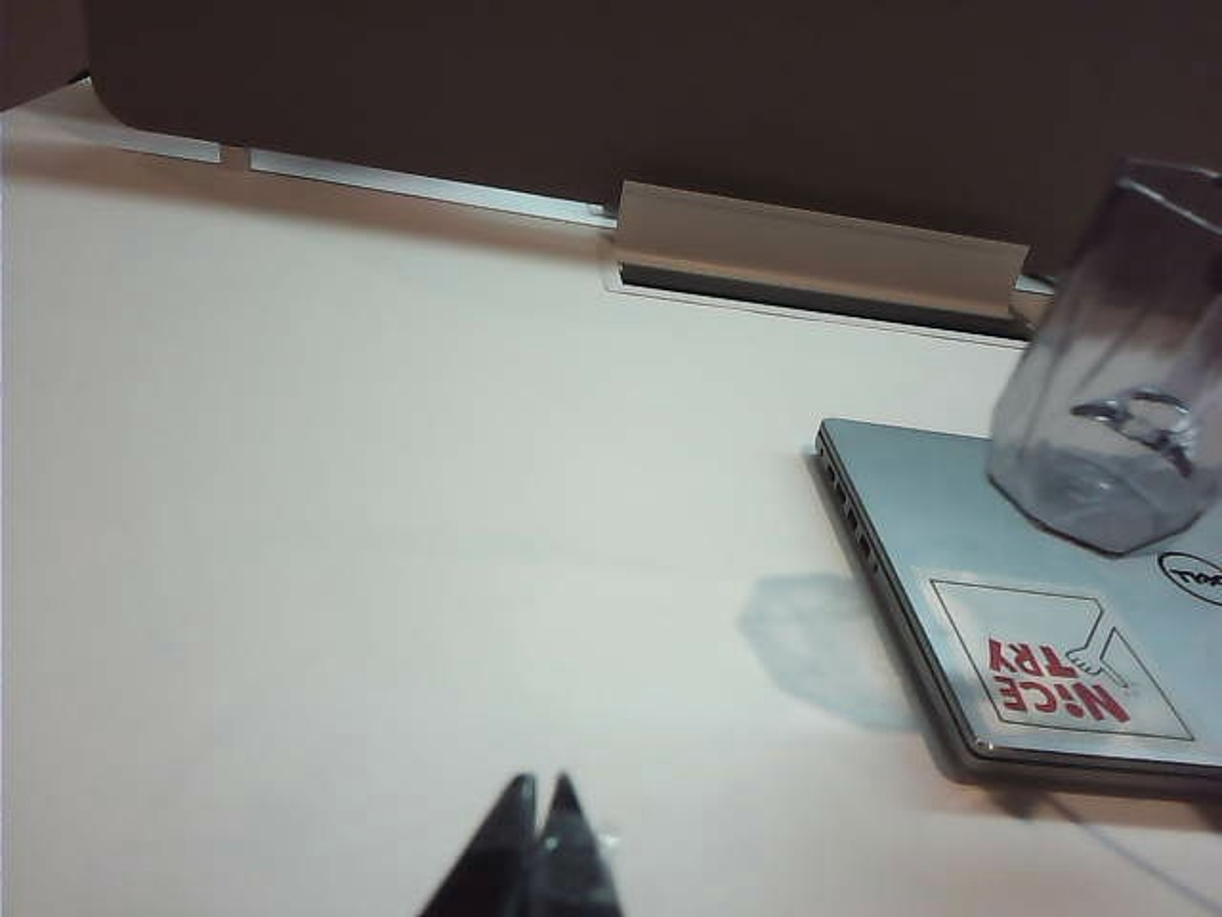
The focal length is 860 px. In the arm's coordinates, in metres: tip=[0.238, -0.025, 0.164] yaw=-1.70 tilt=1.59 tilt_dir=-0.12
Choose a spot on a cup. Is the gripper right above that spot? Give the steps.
Cup: pixel (1117, 383)
Where the gripper would land: below the picture
Gap right in the picture ≈ 0.146 m
Gap up in the picture ≈ 0.163 m
Picture right, in the arm's axes = (cos(yaw), sin(yaw)) = (cos(-1.70), sin(-1.70)) = (-0.129, -0.992)
Picture up, in the arm's axes = (-sin(yaw), cos(yaw)) = (0.992, -0.129)
Move = gap right × picture right + gap up × picture up = 0.146 × (-0.129, -0.992) + 0.163 × (0.992, -0.129) = (0.143, -0.166) m
Goal = tip + move = (0.238, -0.025) + (0.143, -0.166) = (0.381, -0.191) m
Length of the move = √(0.143² + (-0.166)²) = 0.219 m
Lined up (within 0.02 m)? 0.219 ≥ 0.02, so no
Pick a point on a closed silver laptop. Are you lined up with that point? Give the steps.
Closed silver laptop: pixel (898, 556)
Where the gripper would land: below the picture
Gap right in the picture ≈ 0.143 m
Gap up in the picture ≈ 0.250 m
Picture right, in the arm's axes = (cos(yaw), sin(yaw)) = (cos(-1.70), sin(-1.70)) = (-0.129, -0.992)
Picture up, in the arm's axes = (-sin(yaw), cos(yaw)) = (0.992, -0.129)
Move = gap right × picture right + gap up × picture up = 0.143 × (-0.129, -0.992) + 0.250 × (0.992, -0.129) = (0.230, -0.174) m
Goal = tip + move = (0.238, -0.025) + (0.230, -0.174) = (0.468, -0.199) m
Length of the move = √(0.230² + (-0.174)²) = 0.288 m
Lined up (within 0.02 m)? 0.288 ≥ 0.02, so no
